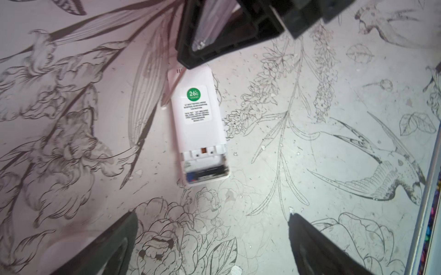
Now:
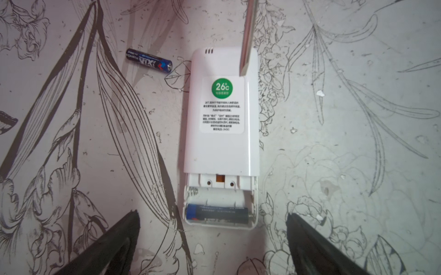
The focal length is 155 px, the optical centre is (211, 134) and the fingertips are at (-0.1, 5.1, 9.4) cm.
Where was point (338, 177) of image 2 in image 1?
[238, 195]
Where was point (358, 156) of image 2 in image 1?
[256, 193]
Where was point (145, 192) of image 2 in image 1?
[132, 119]
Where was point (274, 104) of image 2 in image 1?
[236, 133]
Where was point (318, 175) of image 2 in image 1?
[230, 186]
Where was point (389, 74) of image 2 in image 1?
[302, 167]
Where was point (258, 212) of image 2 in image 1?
[185, 179]
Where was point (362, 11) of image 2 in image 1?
[315, 125]
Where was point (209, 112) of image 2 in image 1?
[188, 111]
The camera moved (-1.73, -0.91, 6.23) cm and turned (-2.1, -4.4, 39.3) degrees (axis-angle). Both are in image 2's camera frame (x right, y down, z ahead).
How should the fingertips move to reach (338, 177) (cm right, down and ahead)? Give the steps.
In image 1: (238, 195)
Lens distortion: small, but non-square pixels can throw off triangulation
Estimated depth ≈ 11.4 cm
Right of the camera ≈ 9.4 cm
Down from the camera ≈ 3.0 cm
Offset = (right, down, depth) - fingertips = (9.4, 3.0, 11.4) - (-0.1, 5.1, 9.4) = (9.5, -2.1, 2.0) cm
Would closing now pinch that exact spot? no
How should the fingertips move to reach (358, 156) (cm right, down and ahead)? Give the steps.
In image 1: (256, 193)
Lens distortion: small
Without the rotation = (256, 193) rotated by (2.1, 4.4, -39.3) degrees = (294, 142)
Parallax in x = 294 - 358 = -64 px
Pixels from centre = 294 - 211 = 83 px
Depth = (focal length × move right - pixels from centre × move ahead) / parallax = (155 × (-1.73) - 83 × 6.23) / (-64) = (-268.15 - 517.09) / (-64) = -785.24 / (-64) = 12.3 cm
Right of the camera = (x - centre x) × depth / focal length = (358 - 211) × 12.3 / 155 = 11.7 cm
Down from the camera = (y - centre y) × depth / focal length = (156 - 134) × 12.3 / 155 = 1.7 cm
Offset = (right, down, depth) - fingertips = (11.7, 1.7, 12.3) - (-0.1, 5.1, 9.4) = (11.8, -3.4, 2.9) cm
Would closing now pinch that exact spot? no
